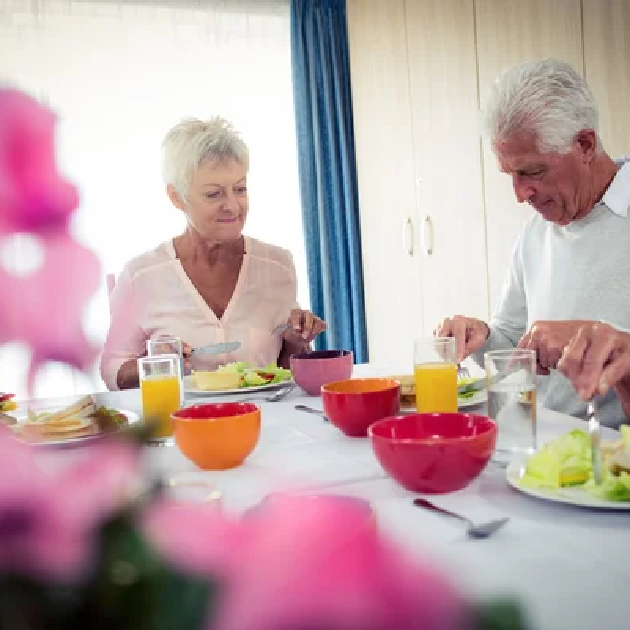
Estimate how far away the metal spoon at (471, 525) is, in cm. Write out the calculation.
Opposite edges: (413, 500), (507, 521)
True size parallel to the image plane ≈ 10.4 cm
Apparent size = √((507 - 413)² + (521 - 500)²) = 96 px
Focal length ≈ 780 px
Distance from the camera = focal length · true size / apparent size = 780 · 10.4 / 96 = 84.5 cm
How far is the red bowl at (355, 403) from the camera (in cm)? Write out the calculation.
Opposite edges: (322, 406), (399, 406)
True size parallel to the image plane ≈ 12.9 cm
Apparent size = 399 - 322 = 77 px
Distance from the camera = focal length · true size / apparent size = 780 · 12.9 / 77 = 130.7 cm
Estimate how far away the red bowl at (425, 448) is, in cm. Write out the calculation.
Opposite edges: (368, 436), (496, 436)
True size parallel to the image plane ≈ 15.7 cm
Apparent size = 496 - 368 = 128 px
Distance from the camera = focal length · true size / apparent size = 780 · 15.7 / 128 = 95.7 cm
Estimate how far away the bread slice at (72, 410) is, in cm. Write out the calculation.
Opposite edges: (34, 421), (94, 397)
True size parallel to the image plane ≈ 11.5 cm
Apparent size = √((94 - 34)² + (421 - 397)²) = 65 px
Distance from the camera = focal length · true size / apparent size = 780 · 11.5 / 65 = 138.0 cm
